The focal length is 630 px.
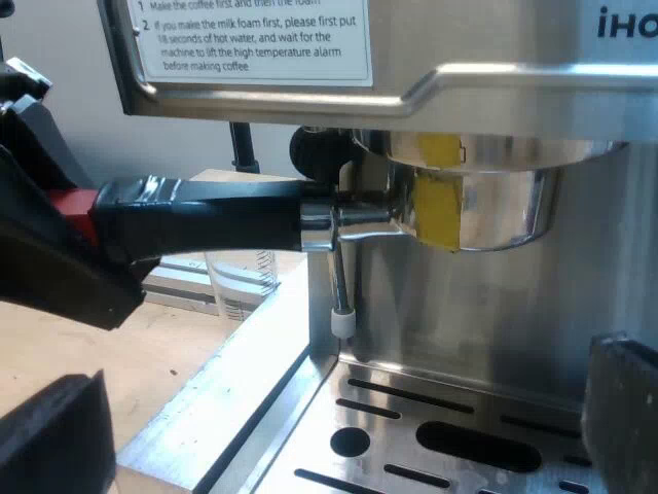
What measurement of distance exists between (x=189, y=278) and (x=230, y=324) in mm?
84

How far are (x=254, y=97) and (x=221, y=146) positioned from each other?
112.6 centimetres

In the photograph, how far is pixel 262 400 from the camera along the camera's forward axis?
0.335 metres

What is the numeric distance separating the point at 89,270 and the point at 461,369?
0.630 feet

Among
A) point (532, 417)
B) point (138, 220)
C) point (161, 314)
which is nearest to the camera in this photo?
point (138, 220)

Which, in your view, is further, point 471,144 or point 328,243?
point 328,243

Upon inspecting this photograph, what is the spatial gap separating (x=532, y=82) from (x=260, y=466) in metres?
0.214

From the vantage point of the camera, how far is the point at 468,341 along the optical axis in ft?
1.040

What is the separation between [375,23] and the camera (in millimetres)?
150

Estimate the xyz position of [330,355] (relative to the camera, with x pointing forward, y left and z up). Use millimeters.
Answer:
(357, 4, -55)

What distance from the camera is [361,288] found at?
328 millimetres

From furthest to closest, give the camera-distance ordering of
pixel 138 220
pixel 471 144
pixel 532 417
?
pixel 532 417
pixel 138 220
pixel 471 144

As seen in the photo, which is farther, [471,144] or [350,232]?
[350,232]

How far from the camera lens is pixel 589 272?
276 mm

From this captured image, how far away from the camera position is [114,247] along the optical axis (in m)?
0.221

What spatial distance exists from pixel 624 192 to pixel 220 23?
0.176 metres

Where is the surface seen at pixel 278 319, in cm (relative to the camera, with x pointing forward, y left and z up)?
(40.1, 3.8, -3.9)

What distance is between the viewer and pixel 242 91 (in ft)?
0.564

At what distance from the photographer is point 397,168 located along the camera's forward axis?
21.8 cm

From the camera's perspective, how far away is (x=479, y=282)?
11.79 inches

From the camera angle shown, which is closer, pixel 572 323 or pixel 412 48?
pixel 412 48

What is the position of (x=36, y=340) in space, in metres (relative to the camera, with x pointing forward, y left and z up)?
(0.495, 0.236, -0.064)

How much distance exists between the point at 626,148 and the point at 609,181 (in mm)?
15
